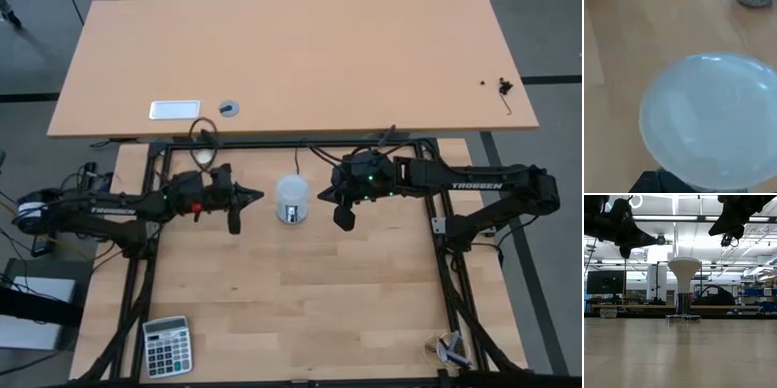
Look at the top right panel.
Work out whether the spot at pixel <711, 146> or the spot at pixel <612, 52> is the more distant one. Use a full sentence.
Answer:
Between the spot at pixel <711, 146> and the spot at pixel <612, 52>, the greater distance from the camera belongs to the spot at pixel <612, 52>.
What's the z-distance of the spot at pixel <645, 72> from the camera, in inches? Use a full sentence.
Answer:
The spot at pixel <645, 72> appears at a camera distance of 17.2 in.
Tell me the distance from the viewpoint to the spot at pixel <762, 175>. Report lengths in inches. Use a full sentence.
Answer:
Seen from the camera, the spot at pixel <762, 175> lies at a depth of 9.2 in.
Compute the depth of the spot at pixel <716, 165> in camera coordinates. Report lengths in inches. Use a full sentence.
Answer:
The distance between the camera and the spot at pixel <716, 165> comes out to 9.2 in.
